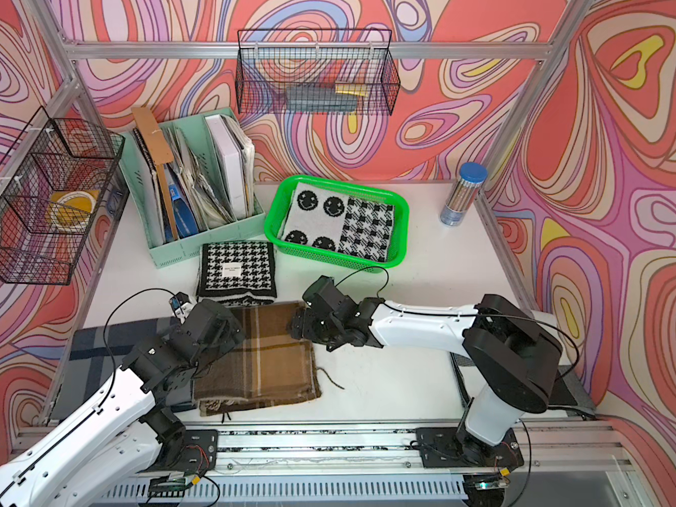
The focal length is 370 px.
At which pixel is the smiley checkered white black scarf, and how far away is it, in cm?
(322, 218), 108.0 cm
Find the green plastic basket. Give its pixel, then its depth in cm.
(351, 224), 105.7 cm
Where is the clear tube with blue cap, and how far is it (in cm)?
(472, 175), 98.1 cm
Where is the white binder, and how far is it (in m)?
(228, 144), 0.953 m
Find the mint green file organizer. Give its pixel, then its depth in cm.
(193, 180), 92.8 cm
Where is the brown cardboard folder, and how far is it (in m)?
(162, 156), 0.814 m
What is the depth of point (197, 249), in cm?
99.3
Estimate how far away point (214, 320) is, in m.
0.60
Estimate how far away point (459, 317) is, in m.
0.51
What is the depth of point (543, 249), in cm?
97.3
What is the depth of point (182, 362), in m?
0.55
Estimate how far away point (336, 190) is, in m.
1.10
